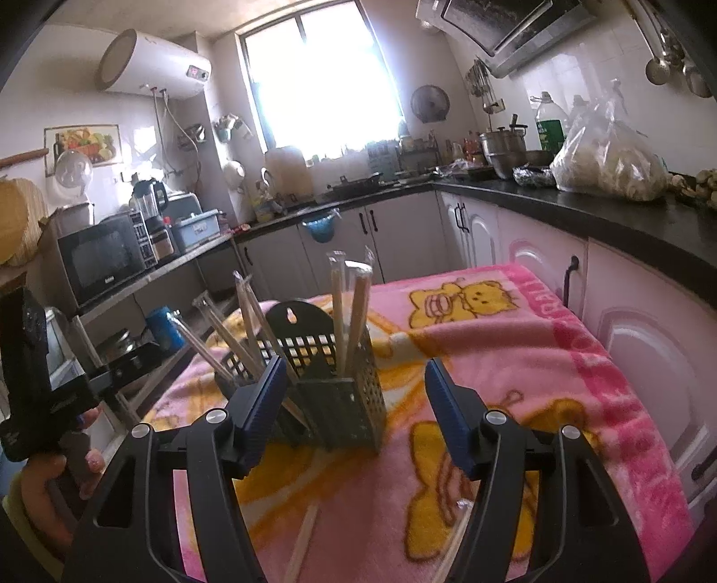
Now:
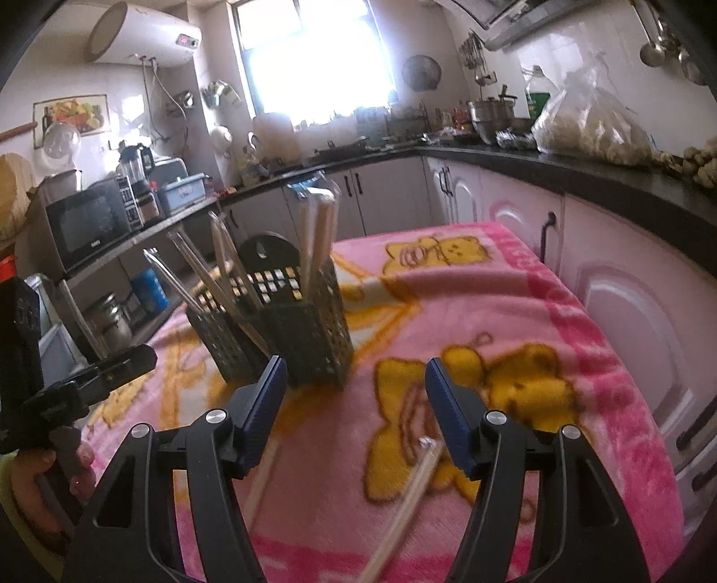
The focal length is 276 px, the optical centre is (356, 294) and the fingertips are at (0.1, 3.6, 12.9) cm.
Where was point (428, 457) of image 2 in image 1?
[466, 517]
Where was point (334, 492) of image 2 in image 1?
[375, 553]
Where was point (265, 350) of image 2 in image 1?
[301, 419]
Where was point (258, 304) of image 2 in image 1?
[290, 371]
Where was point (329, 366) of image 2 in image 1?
[365, 433]
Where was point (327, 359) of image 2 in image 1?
[363, 427]
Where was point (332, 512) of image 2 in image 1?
[374, 571]
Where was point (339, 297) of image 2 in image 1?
[374, 365]
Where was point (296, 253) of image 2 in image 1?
[329, 321]
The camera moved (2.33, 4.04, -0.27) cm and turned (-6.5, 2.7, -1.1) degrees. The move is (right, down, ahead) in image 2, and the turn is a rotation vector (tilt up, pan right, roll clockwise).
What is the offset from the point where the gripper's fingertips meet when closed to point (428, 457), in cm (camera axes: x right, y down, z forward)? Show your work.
Match in image 1: (466, 517)
Lens distortion: too large to triangulate
Estimated depth ≈ 19.4 cm
Right of the camera ≈ 6.0 cm
Down from the camera ≈ 13.5 cm
From the fingertips = (right, down, depth) - fingertips = (6.0, 13.5, 19.4) - (0.1, 3.6, 12.9) = (5.9, 9.9, 6.5) cm
Would the fingertips close on that exact spot? no
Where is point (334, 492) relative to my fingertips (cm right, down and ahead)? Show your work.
Match in image 1: (375, 553)
Lens distortion: too large to triangulate
Estimated depth ≈ 18.5 cm
Right of the camera ≈ -1.9 cm
Down from the camera ≈ 16.4 cm
From the fingertips = (right, down, depth) - fingertips = (-1.9, 16.4, 18.5) - (0.1, 3.6, 12.9) = (-2.0, 12.8, 5.6) cm
Would the fingertips close on that exact spot? no
